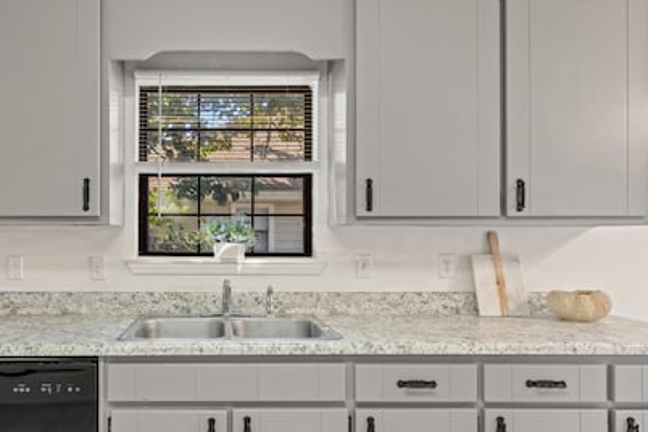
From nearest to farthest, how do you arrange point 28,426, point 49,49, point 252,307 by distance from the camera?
point 28,426 < point 49,49 < point 252,307

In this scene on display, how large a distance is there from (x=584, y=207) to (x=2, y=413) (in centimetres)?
243

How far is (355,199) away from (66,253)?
1.41 metres

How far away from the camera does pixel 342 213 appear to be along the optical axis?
263 cm

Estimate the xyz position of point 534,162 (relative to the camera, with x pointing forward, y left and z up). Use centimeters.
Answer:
(264, -87, 22)

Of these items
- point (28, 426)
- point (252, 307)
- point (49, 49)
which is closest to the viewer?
point (28, 426)

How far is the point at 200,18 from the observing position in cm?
250

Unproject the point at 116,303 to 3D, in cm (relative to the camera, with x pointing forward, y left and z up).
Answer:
(277, 99, -42)

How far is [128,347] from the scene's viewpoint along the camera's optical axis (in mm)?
2060

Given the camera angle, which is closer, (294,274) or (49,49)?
(49,49)

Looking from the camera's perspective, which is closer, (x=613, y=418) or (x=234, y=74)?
(x=613, y=418)

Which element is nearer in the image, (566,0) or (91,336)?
(91,336)

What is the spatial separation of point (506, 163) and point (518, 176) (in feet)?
0.24

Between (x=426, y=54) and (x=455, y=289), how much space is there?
1121mm

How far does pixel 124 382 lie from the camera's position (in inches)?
81.3

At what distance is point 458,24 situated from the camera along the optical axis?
8.59 ft

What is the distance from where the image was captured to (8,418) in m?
1.99

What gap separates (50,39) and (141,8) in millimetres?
396

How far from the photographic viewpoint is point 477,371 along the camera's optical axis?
2244mm

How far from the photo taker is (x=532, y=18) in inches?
104

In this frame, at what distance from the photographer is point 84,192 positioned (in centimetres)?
242

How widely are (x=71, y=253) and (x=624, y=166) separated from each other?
2490 millimetres

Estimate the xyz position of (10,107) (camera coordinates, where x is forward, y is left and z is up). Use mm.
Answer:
(2373, 1300, 453)
